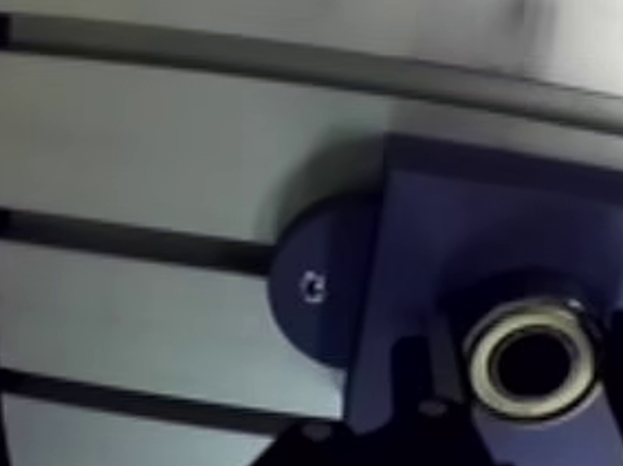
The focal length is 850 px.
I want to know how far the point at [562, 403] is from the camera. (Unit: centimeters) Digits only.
17.6
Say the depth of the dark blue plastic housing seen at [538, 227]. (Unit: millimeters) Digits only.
174
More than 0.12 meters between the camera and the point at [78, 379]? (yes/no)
Yes.
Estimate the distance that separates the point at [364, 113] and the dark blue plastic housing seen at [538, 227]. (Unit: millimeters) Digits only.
48
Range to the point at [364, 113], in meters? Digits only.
0.191
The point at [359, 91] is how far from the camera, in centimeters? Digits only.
19.0
